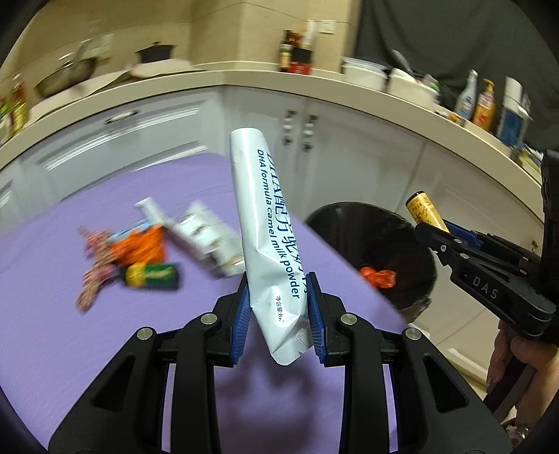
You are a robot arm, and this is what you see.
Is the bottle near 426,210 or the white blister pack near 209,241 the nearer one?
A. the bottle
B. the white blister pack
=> A.
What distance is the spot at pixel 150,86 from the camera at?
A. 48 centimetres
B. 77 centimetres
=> A.
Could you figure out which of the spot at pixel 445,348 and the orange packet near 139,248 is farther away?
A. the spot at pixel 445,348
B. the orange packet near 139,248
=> A.
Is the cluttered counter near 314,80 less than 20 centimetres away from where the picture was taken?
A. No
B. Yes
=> A.
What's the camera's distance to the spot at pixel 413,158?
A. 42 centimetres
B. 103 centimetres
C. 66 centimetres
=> A.
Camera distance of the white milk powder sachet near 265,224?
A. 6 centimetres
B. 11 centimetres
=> B.
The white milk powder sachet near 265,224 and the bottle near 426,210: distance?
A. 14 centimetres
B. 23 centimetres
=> A.
